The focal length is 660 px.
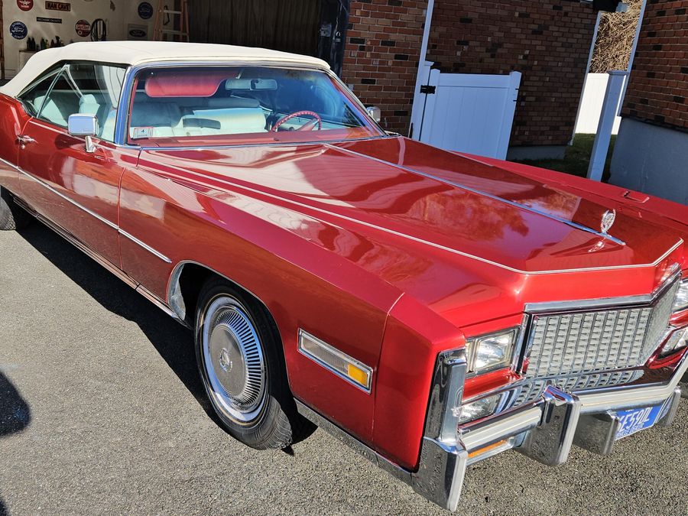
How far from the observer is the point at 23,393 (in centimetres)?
312

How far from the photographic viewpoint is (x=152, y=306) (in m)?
4.18

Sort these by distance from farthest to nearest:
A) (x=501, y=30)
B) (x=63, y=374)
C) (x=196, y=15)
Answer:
(x=196, y=15)
(x=501, y=30)
(x=63, y=374)

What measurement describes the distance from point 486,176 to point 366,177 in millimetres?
669

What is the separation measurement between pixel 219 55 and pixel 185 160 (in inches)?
35.4

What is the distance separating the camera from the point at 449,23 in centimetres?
898

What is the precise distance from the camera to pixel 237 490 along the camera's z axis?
257cm

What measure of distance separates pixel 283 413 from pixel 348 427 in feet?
1.53

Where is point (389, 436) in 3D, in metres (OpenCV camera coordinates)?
(0.14, 0.56, 2.06)

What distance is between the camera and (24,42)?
44.7 feet

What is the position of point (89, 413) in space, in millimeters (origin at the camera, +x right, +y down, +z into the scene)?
(-1168, 714, 3004)

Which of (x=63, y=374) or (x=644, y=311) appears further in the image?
(x=63, y=374)

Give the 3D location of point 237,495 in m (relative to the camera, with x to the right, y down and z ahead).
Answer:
(-0.41, 0.92, 2.54)

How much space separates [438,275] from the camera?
2199 mm

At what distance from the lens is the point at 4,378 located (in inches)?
127

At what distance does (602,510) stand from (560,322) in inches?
35.1

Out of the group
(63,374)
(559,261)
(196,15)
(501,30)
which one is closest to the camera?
(559,261)

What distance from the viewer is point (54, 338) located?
145 inches

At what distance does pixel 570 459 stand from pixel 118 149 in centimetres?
268

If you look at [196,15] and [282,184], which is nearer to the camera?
[282,184]

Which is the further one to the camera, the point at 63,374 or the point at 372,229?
the point at 63,374

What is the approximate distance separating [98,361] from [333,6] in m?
4.98

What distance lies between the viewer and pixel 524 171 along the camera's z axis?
12.5 feet
